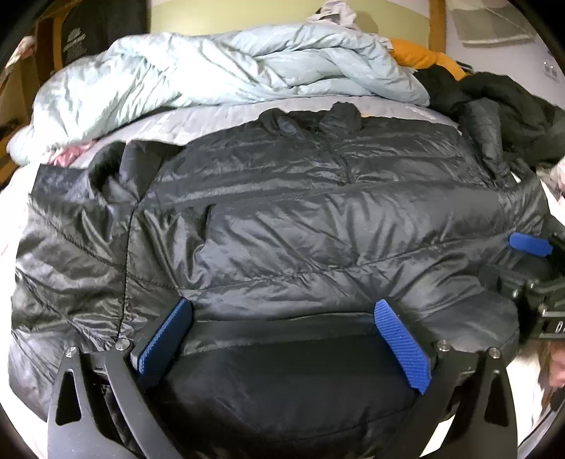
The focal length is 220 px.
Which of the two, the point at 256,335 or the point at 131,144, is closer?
the point at 256,335

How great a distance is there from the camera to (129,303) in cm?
10.4

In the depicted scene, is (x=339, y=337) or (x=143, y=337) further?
(x=339, y=337)

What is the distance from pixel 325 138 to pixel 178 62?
533mm

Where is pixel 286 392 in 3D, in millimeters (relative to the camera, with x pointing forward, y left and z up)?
(68, -2, -61)

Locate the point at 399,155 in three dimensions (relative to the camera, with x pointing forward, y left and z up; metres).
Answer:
(0.219, -0.142, 0.097)

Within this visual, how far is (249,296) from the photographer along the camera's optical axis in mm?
110

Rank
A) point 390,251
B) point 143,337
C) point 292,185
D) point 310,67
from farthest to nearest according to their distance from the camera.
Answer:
point 310,67 → point 292,185 → point 390,251 → point 143,337

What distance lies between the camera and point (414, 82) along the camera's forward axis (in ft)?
1.760

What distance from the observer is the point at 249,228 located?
0.412ft

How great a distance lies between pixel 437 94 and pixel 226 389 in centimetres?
97.2

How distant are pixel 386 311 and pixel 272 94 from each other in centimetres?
56.1

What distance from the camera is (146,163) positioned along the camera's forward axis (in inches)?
7.79

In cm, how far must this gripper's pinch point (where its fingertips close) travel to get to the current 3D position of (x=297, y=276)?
2.3

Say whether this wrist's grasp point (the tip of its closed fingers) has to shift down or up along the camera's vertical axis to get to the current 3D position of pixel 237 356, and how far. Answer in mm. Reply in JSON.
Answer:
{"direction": "down", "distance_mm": 20}

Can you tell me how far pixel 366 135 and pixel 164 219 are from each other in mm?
263

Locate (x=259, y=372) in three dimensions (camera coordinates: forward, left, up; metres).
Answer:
(0.078, 0.009, -0.057)

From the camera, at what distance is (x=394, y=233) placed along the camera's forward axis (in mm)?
120

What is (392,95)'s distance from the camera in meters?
0.554

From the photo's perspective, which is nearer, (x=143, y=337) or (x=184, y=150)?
(x=143, y=337)

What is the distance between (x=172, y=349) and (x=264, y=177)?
0.509ft

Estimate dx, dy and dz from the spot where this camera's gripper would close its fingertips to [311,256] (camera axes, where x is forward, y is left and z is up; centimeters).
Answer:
(-1.3, -1.7, 2.4)

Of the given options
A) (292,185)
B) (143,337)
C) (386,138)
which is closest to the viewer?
(143,337)

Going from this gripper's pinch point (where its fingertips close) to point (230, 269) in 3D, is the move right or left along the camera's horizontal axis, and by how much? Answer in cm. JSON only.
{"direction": "left", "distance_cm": 2.7}

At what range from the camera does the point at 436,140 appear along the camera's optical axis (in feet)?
0.758

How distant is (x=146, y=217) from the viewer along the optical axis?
14.6 centimetres

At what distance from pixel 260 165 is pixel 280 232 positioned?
109mm
